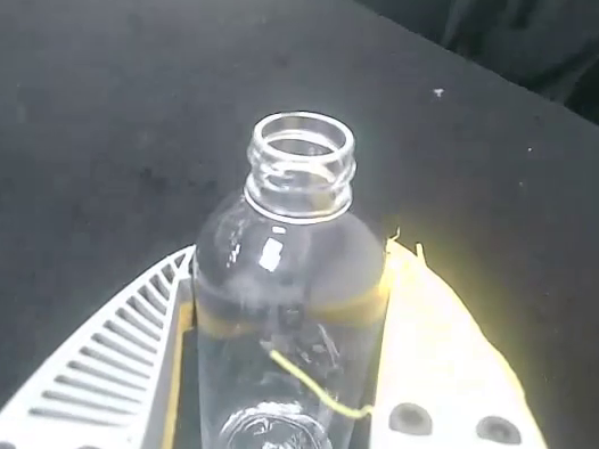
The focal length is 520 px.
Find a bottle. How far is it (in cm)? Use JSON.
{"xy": [288, 267], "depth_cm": 10.3}
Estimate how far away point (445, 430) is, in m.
0.076
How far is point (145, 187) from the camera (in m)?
0.293
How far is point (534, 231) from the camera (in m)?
0.321
